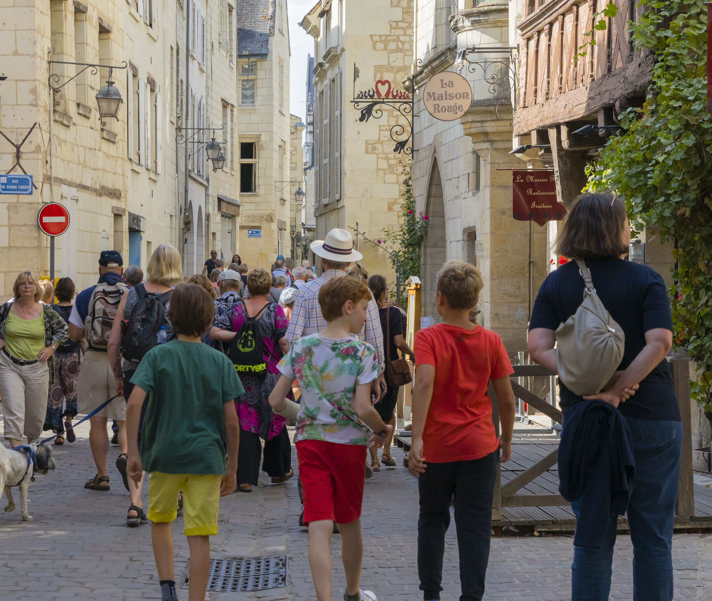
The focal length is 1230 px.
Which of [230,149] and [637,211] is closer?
[637,211]

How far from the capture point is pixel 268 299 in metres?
9.42

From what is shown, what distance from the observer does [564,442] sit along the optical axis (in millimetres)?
4717

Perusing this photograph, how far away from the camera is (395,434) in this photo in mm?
13066

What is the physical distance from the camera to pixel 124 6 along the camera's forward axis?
24.6 metres

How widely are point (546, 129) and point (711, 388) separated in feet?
18.1

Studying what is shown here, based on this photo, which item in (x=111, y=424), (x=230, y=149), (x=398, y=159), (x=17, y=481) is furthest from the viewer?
(x=230, y=149)

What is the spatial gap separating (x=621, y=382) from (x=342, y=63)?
33968 millimetres

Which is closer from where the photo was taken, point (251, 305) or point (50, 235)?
point (251, 305)

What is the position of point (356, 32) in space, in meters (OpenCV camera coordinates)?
(0.01, -8.05, 36.70)

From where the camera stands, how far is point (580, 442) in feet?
15.2

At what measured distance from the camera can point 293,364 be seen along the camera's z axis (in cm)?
541

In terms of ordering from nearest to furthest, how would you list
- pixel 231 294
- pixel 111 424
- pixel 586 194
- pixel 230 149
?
pixel 586 194
pixel 231 294
pixel 111 424
pixel 230 149

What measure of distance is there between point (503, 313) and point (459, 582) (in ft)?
42.3

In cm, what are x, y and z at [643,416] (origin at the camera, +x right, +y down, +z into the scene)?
(107, 43, 465)

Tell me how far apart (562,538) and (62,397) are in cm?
588

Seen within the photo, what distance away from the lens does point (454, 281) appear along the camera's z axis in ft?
17.1

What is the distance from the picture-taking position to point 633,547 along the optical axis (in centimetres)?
504

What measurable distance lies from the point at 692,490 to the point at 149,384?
383cm

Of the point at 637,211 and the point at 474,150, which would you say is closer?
the point at 637,211

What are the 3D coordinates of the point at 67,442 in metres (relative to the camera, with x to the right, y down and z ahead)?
(-2.91, 1.44, 12.38)

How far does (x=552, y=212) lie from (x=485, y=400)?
400 inches

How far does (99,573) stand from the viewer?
6.54 metres
